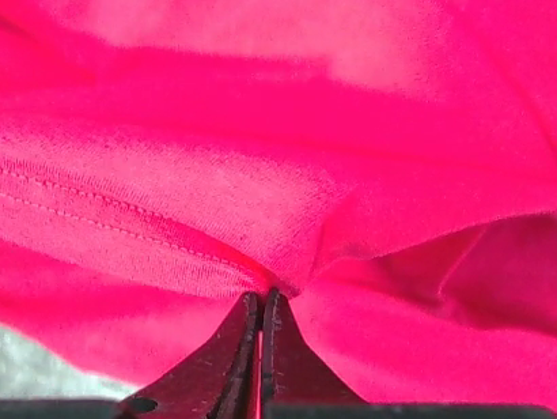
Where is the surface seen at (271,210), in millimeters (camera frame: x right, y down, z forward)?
(-2, 0, 143)

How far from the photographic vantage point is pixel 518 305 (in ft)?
0.562

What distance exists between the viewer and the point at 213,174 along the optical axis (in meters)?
0.144

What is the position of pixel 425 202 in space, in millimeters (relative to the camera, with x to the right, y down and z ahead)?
(39, -2, 142)

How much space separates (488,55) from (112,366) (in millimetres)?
170

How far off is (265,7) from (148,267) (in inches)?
3.24

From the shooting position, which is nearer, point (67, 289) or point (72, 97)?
point (72, 97)

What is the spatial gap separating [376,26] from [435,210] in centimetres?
5.3

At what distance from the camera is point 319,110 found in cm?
15.6

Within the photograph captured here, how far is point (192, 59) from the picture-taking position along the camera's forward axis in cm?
16.6

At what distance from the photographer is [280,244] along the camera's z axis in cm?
14.3

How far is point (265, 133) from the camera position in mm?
157

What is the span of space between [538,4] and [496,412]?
136 mm

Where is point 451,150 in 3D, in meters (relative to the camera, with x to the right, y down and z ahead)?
(0.048, -0.016, 0.149)

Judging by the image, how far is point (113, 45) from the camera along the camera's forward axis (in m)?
0.171

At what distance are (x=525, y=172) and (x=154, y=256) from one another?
0.347 ft

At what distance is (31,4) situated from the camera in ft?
0.569

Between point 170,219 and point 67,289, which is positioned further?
point 67,289

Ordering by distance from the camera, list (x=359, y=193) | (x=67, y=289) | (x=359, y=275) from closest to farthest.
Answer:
1. (x=359, y=193)
2. (x=359, y=275)
3. (x=67, y=289)

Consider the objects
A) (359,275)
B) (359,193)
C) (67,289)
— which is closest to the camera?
(359,193)

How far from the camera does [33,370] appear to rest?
24.8 cm

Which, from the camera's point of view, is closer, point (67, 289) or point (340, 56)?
point (340, 56)

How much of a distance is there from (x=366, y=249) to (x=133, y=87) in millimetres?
85
